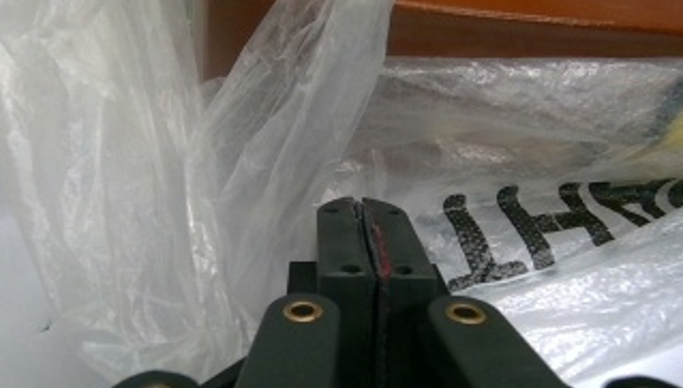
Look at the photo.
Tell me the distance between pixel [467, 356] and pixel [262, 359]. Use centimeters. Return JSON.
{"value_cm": 2.7}
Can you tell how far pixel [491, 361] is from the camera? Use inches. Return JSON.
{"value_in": 2.3}
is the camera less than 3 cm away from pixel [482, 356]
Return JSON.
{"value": false}
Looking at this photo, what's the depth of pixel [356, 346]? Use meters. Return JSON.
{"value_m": 0.076}
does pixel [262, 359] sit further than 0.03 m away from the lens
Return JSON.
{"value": true}
